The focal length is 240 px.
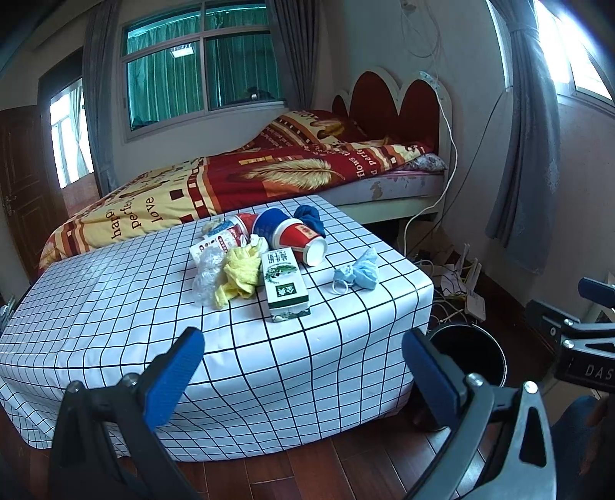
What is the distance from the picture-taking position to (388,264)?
39.4cm

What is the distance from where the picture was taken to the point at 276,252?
390 mm

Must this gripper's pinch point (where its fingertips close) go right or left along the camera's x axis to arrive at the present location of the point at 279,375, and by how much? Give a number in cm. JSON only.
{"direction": "left", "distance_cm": 2.9}

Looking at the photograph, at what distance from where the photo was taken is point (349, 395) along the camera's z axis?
38.9 cm

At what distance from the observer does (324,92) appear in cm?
184.0

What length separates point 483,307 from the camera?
0.782 meters

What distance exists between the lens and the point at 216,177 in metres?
0.768

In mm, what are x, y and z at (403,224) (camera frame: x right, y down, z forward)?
(532, -192, 1124)

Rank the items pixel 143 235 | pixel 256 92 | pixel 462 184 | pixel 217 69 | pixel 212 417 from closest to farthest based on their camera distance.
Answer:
pixel 212 417 < pixel 143 235 < pixel 462 184 < pixel 217 69 < pixel 256 92

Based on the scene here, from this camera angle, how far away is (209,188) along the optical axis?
0.716m

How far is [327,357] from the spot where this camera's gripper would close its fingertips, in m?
0.210

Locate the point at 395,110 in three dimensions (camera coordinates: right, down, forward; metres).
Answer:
(0.575, -0.924, 1.129)

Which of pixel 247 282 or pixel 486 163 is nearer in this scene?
pixel 247 282

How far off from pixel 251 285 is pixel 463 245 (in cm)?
112.4

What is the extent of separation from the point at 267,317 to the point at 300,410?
215 mm

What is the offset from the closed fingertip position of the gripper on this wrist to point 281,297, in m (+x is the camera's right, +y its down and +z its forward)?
(-0.024, 0.011, 0.165)

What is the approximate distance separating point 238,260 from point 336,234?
0.240 metres

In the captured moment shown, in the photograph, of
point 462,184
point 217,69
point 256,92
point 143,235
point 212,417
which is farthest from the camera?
point 256,92

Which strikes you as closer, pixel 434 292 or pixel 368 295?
pixel 368 295

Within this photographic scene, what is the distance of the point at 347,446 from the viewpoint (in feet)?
1.547

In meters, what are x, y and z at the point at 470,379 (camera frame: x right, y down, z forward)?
(0.065, 0.045, 0.064)

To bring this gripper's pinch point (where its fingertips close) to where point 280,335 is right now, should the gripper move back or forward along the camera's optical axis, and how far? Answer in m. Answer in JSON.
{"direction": "forward", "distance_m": 0.161}

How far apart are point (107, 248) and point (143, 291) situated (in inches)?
16.22

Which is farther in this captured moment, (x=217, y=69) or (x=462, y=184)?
(x=217, y=69)

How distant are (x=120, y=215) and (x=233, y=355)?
72.4 centimetres

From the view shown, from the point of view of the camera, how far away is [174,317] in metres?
0.329

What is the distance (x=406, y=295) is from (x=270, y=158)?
3.059ft
